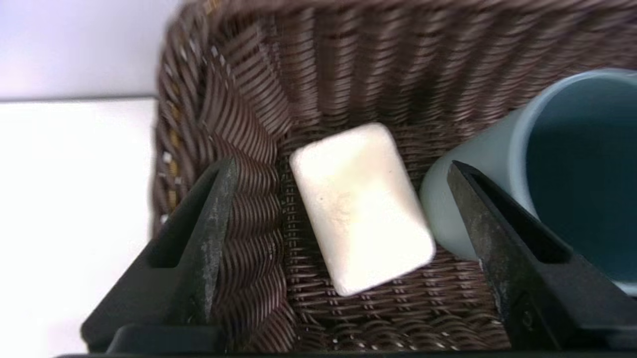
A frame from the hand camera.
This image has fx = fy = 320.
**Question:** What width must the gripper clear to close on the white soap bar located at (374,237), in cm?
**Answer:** 6.1 centimeters wide.

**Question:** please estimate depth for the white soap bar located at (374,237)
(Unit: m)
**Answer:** The depth is 0.175 meters.

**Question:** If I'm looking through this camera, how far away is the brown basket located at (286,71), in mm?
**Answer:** Looks like 172 millimeters.

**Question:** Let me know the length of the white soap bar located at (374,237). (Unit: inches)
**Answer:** I'd say 3.4 inches.

